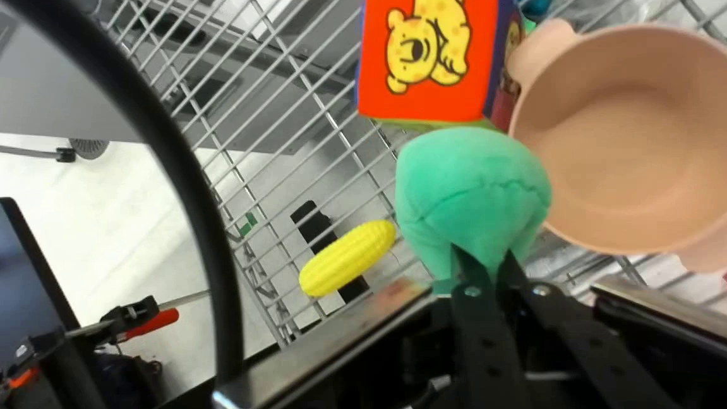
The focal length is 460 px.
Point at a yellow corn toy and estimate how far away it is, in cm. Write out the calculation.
Position in the image: (338, 264)
Endpoints: (336, 240), (359, 275)
Apparent size = sqrt((359 - 336)^2 + (275 - 240)^2) = 42 px
Real size: about 3.1 cm
Distance from the camera = focal length * real size / apparent size = 460 * 3.1 / 42 = 34.0 cm
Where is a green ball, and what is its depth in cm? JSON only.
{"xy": [472, 185], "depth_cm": 15.0}
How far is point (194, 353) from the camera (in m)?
1.485
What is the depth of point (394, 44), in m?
0.253
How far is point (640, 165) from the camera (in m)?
0.246
